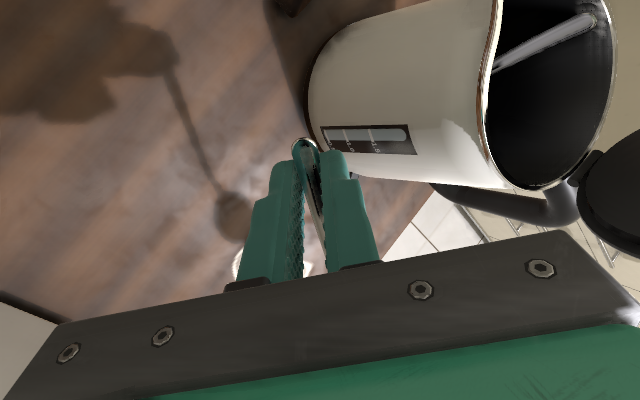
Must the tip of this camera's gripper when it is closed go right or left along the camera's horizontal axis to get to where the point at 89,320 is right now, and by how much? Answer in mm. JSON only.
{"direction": "left", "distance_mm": 47}

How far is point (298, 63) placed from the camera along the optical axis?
315mm

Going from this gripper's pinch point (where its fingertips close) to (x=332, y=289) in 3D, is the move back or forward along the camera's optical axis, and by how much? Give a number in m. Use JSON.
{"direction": "back", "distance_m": 0.089}

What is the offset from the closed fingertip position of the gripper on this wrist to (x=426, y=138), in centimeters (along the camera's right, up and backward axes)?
(7.0, 2.6, -5.0)

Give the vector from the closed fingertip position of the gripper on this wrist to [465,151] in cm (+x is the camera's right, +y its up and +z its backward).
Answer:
(8.7, 1.5, -3.3)

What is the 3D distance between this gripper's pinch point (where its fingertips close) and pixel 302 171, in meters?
0.005

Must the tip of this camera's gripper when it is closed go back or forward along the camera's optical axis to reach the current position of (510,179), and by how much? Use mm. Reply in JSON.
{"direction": "forward", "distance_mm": 32}

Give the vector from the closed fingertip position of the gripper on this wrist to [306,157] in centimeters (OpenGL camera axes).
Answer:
(-0.2, 0.7, 0.7)

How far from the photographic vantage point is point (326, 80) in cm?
28.0

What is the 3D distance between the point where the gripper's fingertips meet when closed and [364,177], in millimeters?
231

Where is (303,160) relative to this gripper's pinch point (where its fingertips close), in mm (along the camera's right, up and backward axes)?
(-3, 6, 6)

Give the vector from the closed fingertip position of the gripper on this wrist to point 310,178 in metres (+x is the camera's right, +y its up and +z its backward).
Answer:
(0.000, -0.002, 0.001)

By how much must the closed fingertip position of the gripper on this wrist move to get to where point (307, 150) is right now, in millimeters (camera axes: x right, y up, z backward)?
(-2, 10, 9)

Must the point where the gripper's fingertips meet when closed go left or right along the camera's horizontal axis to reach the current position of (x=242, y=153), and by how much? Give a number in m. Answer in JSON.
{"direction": "left", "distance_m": 0.071}

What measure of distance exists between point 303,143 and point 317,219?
0.132 feet

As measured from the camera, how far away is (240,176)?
316 millimetres

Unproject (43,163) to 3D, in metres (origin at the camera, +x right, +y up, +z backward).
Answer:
(-0.214, 0.028, -0.250)

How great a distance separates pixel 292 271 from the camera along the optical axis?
0.318 feet
